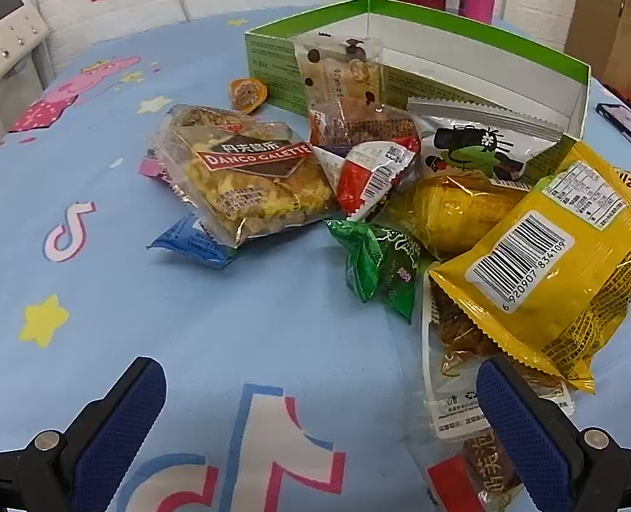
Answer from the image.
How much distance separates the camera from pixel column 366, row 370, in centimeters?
about 16.6 cm
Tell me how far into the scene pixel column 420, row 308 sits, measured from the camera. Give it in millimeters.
about 183 mm
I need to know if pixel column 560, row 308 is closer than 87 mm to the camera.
no
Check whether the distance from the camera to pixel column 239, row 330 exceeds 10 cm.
yes
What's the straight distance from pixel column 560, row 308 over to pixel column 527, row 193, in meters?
about 0.067 m
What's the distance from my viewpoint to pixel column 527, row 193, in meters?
about 0.162 m
